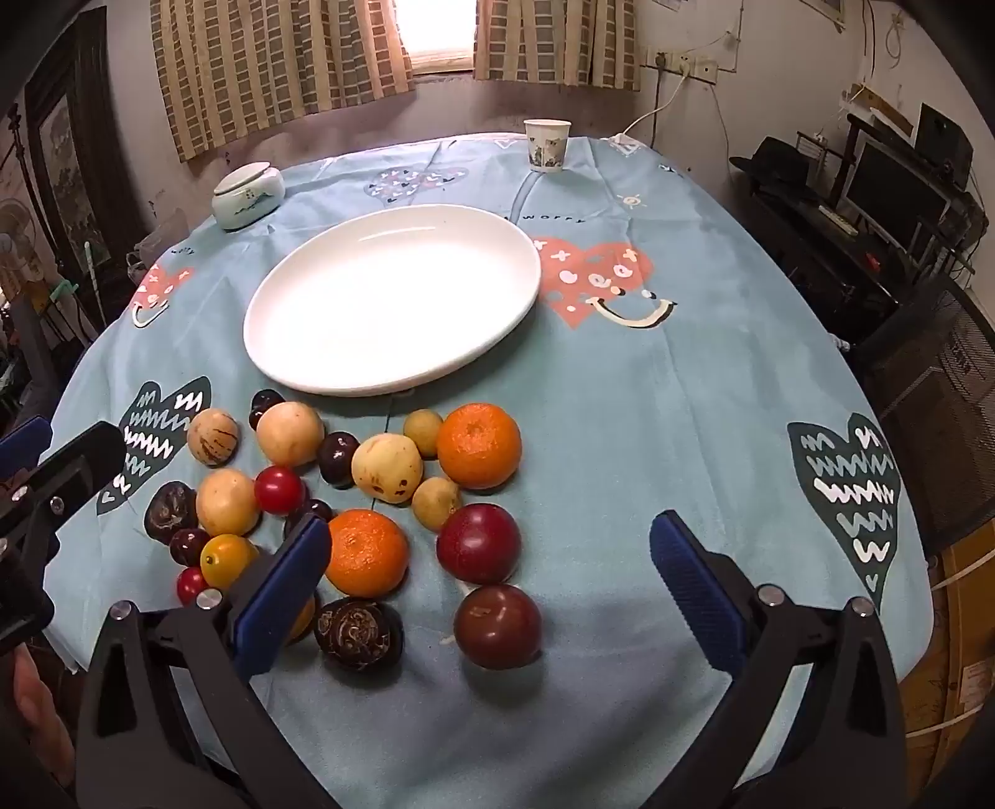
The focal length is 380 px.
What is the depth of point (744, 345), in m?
0.268
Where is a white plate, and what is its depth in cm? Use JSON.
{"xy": [392, 299], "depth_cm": 31.6}
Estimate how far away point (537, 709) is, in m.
0.137
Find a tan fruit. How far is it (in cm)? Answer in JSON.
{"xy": [436, 498], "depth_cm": 18.9}
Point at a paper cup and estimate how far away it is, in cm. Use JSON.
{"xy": [547, 135], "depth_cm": 45.9}
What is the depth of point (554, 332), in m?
0.291
